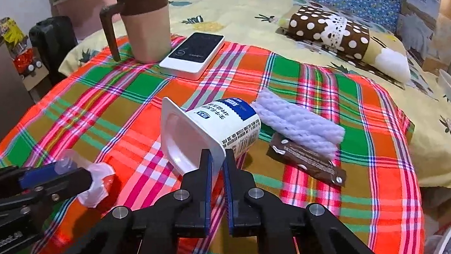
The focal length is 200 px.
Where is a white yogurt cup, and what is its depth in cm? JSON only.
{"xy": [217, 126], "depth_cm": 13.3}
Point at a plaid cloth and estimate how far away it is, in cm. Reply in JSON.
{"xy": [103, 113], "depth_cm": 24.0}
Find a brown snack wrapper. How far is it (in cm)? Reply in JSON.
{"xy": [284, 151], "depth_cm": 19.2}
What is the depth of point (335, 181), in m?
0.165
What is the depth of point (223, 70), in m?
0.306
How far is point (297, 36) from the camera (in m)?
0.603
